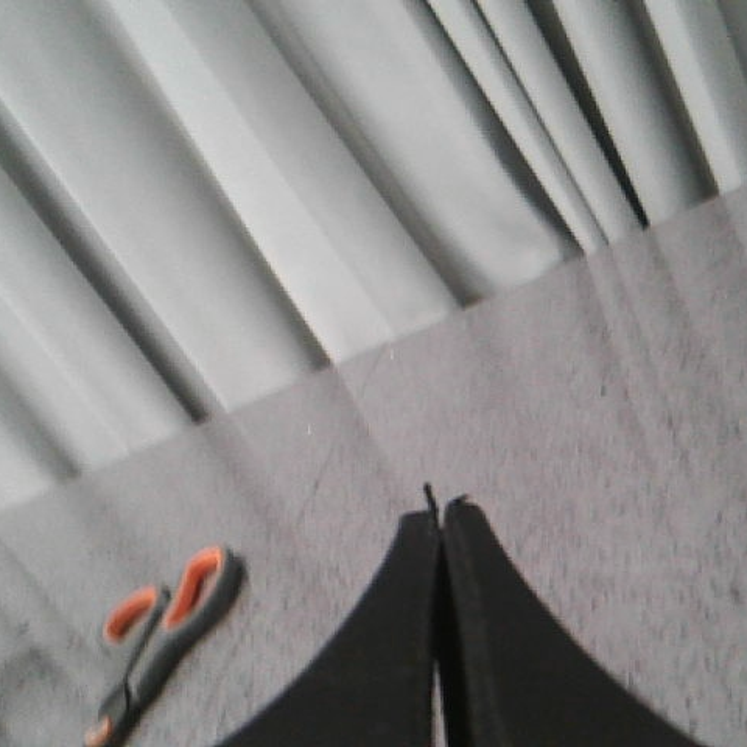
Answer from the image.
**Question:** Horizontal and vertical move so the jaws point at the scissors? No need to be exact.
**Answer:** It needs 14 cm left and 18 cm down.

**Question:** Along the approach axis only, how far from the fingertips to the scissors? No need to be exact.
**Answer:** Approx. 21 cm.

